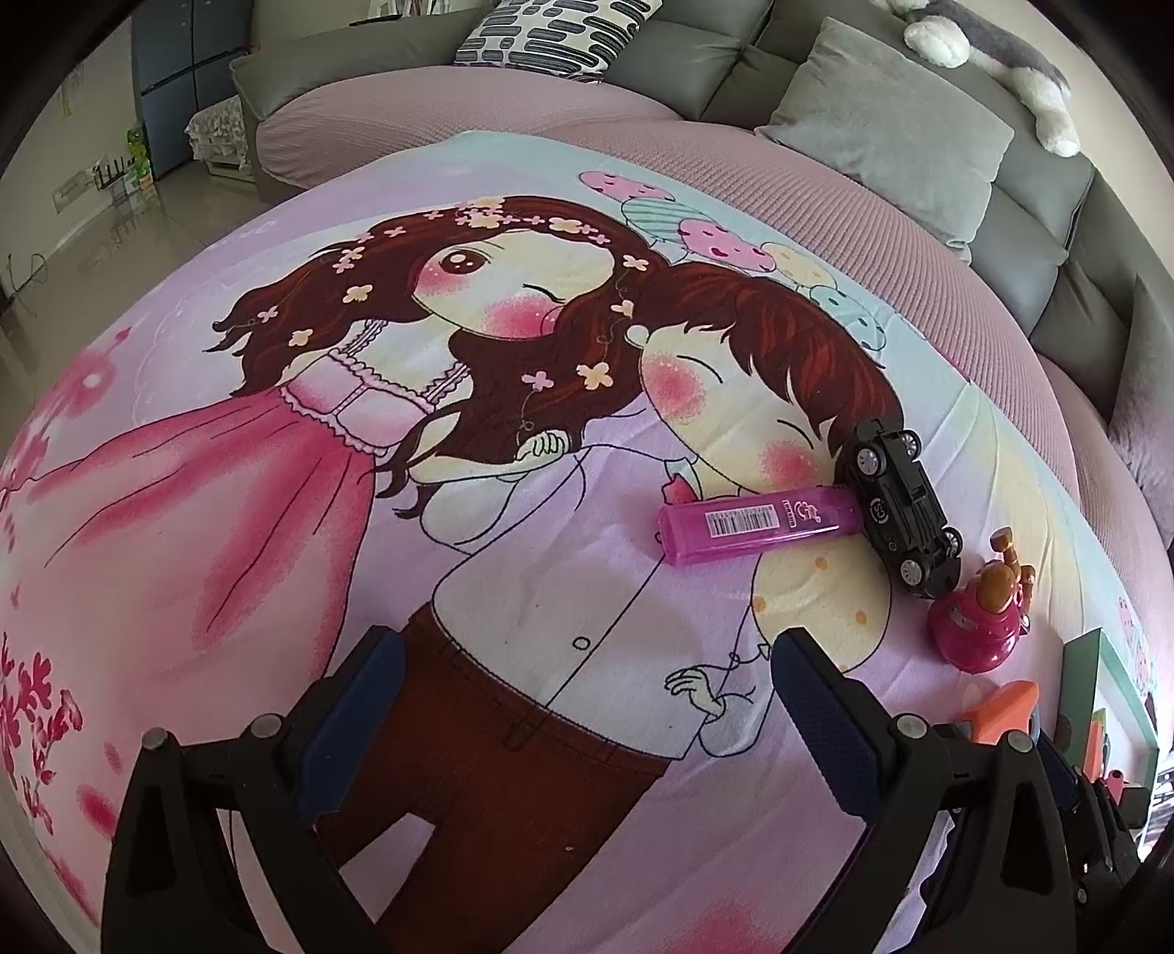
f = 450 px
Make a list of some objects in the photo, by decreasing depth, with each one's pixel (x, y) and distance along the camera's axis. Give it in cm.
1. black toy car: [905, 520]; 13.4 cm
2. pink rectangular tube: [697, 532]; 13.4 cm

